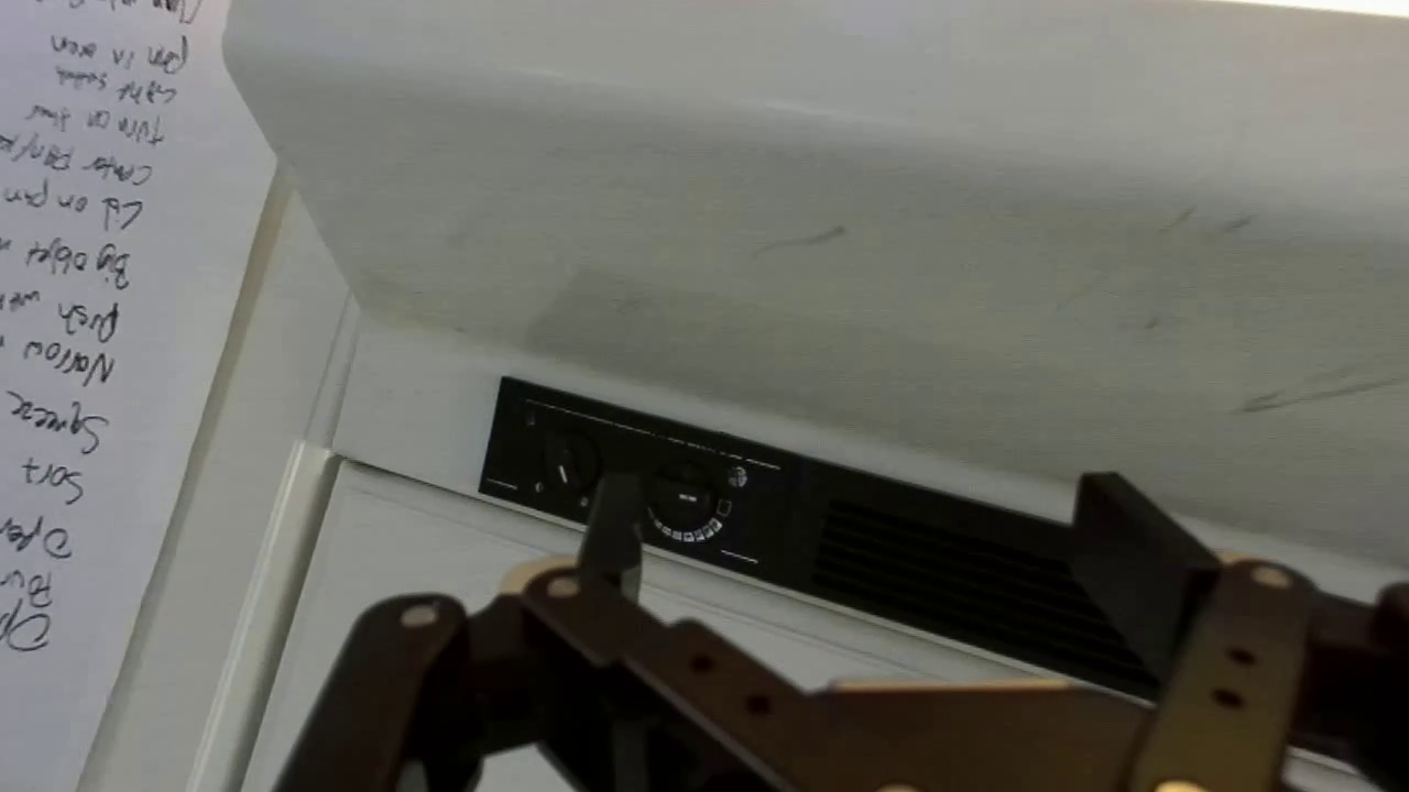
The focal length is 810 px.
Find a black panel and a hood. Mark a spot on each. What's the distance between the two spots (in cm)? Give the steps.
Black panel: at (788, 495), depth ≈ 30.4 cm
Hood: at (827, 241), depth ≈ 20.0 cm
Difference across the image ≈ 7.5 cm
Depth difference = 30.4 - 20.0 = 10.4 cm
Distance = √(difference across the image² + depth difference²) = √(7.5² + 10.4²) = 12.8 cm
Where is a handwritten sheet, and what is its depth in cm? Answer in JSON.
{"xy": [67, 329], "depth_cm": 41.2}
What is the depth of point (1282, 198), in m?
0.150
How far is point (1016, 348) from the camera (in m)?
0.213
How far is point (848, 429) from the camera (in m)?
0.295
